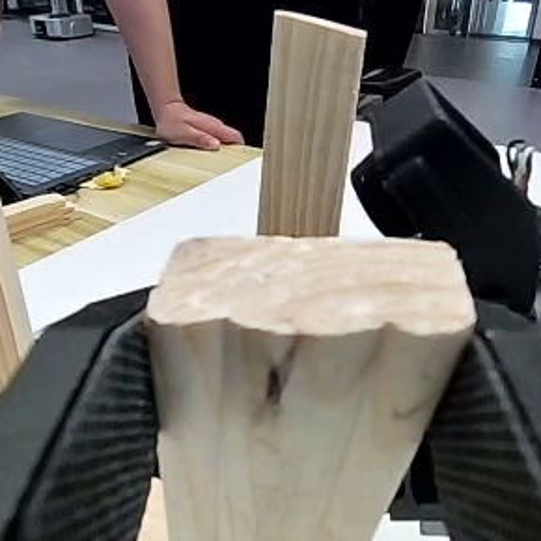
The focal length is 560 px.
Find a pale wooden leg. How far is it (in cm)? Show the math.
Pixel: (314, 53)
Edges: (265, 122), (351, 130)
Apparent span = √((351 − 265)² + (130 − 122)²) = 86 px
Physical span ≈ 1.9 cm
Distance from the camera = focal length × physical span ÷ apparent span = 560 × 1.9 ÷ 86 = 12.4 cm
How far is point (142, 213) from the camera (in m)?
0.647
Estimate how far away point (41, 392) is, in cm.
6.3
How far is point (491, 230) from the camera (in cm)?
12.8
